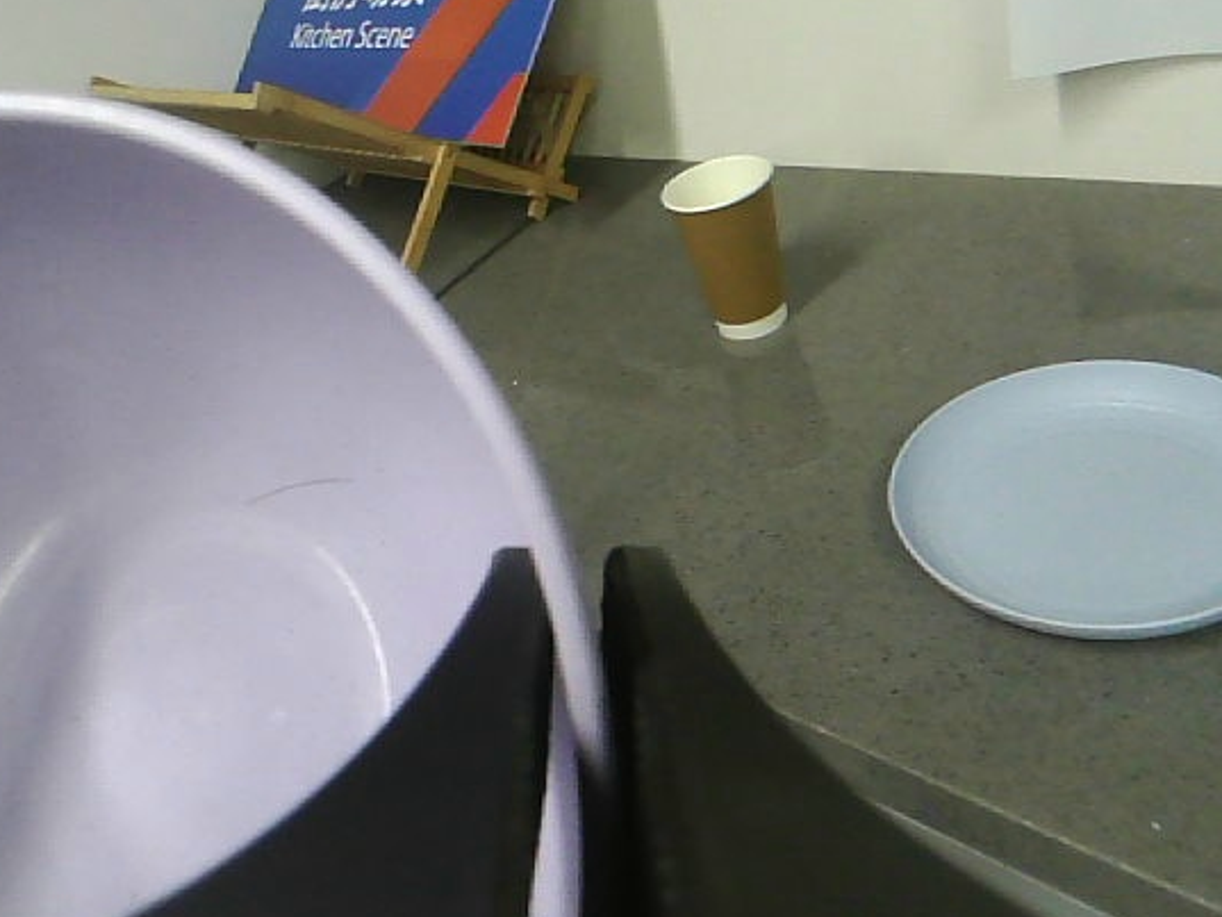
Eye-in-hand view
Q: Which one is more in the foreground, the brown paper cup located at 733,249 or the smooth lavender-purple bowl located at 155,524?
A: The smooth lavender-purple bowl
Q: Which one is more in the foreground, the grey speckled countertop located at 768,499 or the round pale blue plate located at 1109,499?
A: The round pale blue plate
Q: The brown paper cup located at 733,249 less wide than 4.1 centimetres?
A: Nope
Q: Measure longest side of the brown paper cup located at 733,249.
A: 15.1 centimetres
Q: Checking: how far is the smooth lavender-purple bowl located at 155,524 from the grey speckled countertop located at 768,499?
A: 63.3 centimetres
